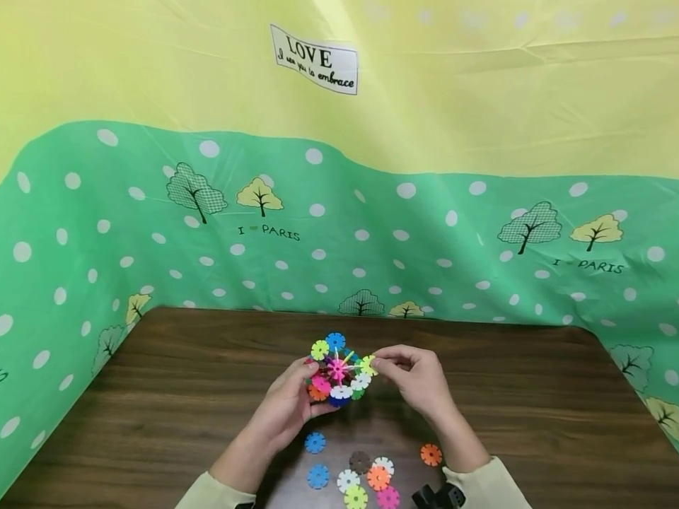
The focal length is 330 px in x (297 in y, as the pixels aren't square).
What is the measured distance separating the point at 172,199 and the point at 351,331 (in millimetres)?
435

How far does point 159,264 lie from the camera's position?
0.690 meters

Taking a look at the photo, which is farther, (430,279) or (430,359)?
(430,279)

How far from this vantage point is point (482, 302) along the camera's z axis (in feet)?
2.094

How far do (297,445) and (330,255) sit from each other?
35.4 centimetres

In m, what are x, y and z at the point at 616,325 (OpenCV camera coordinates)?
(0.555, 0.158, 0.632)

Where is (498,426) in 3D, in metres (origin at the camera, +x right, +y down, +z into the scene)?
(0.257, 0.309, 0.519)

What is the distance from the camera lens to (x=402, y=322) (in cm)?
74.0

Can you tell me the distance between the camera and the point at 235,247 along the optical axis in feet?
2.028

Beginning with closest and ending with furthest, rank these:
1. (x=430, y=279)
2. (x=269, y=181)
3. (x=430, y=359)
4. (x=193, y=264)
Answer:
(x=430, y=359) < (x=269, y=181) < (x=430, y=279) < (x=193, y=264)

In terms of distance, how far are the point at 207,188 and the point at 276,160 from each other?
122 mm

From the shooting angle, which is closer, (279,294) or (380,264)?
(380,264)

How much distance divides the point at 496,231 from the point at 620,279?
25.6 cm

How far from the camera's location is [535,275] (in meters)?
0.629

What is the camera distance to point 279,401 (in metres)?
0.434

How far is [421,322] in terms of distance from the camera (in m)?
0.740

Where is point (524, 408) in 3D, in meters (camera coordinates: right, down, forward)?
(0.313, 0.289, 0.540)

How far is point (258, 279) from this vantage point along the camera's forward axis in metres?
0.699

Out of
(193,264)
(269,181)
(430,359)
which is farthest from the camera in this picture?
(193,264)

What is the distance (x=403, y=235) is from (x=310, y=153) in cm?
20.1

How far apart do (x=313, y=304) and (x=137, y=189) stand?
41.1 centimetres

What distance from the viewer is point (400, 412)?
0.559 m

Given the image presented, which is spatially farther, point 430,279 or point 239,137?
point 430,279
